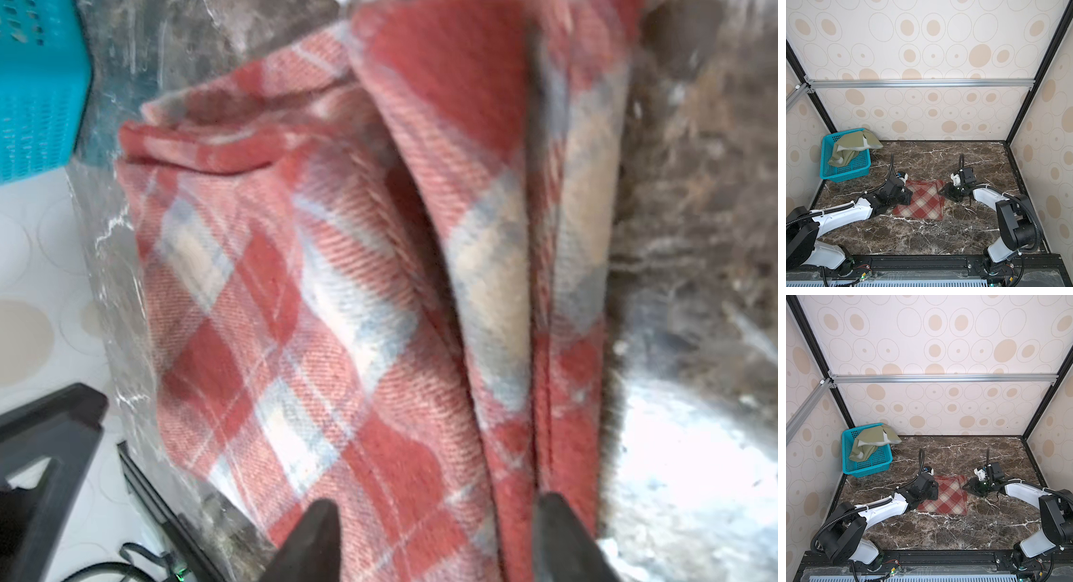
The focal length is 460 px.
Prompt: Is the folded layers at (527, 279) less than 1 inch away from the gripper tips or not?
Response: No.

